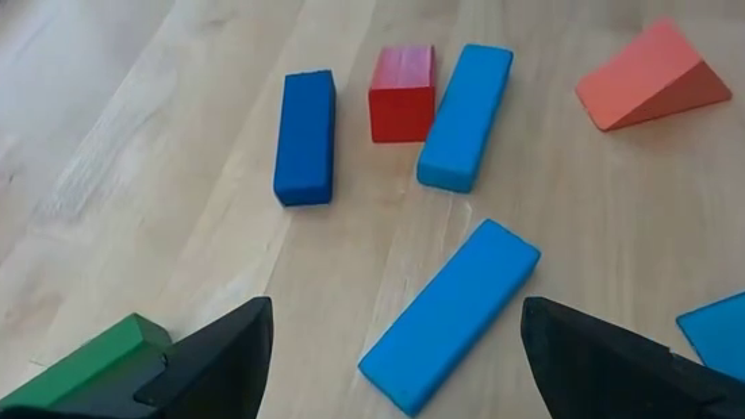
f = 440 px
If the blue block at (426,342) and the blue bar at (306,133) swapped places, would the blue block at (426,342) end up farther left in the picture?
yes

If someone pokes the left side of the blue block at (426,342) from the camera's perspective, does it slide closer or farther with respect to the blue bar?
farther

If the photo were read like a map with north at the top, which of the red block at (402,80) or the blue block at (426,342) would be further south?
the blue block

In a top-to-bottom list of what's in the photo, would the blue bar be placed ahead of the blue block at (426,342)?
yes

